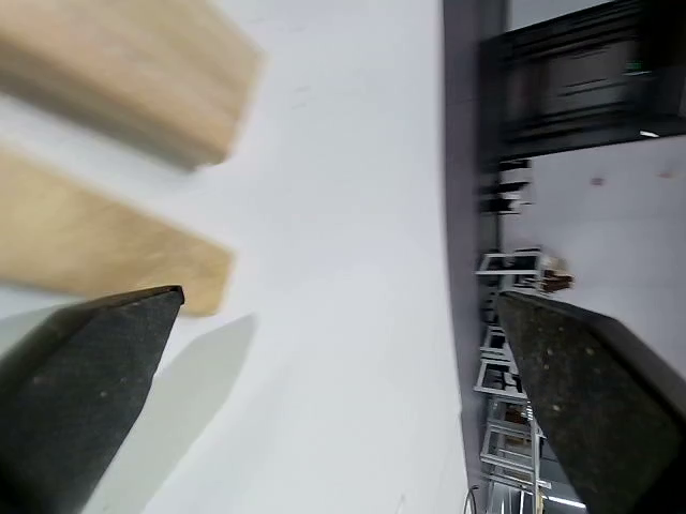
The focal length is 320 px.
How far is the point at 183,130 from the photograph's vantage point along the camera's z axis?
10.1cm

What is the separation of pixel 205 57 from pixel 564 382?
13.7 cm

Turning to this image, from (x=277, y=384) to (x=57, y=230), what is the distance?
4.10 inches

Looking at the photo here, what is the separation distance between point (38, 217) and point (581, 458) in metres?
0.13

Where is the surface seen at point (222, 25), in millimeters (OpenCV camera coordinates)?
(-42, -88, 114)

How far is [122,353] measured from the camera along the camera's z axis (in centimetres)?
7.1

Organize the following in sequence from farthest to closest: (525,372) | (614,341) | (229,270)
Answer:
(229,270) > (525,372) > (614,341)

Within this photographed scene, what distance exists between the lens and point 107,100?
0.282 feet

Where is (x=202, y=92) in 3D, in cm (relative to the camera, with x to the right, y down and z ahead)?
(-4.6, -6.0, 10.6)

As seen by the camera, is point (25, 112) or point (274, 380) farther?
point (274, 380)

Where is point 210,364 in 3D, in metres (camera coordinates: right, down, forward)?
(-0.049, 0.034, 0.122)

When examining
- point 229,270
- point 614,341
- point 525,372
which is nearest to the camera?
point 614,341

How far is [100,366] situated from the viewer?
6.5 centimetres

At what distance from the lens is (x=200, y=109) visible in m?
0.11

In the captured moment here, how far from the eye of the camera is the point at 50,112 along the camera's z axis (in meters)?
0.08

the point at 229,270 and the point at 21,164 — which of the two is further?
the point at 229,270

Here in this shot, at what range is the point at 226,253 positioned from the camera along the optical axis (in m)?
0.12

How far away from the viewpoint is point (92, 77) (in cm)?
8.1

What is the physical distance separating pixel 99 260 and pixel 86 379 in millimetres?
41

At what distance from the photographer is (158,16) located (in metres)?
0.09

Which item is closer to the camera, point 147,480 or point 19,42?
point 19,42

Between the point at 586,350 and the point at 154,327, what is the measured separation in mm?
96

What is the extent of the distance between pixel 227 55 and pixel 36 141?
0.07 m
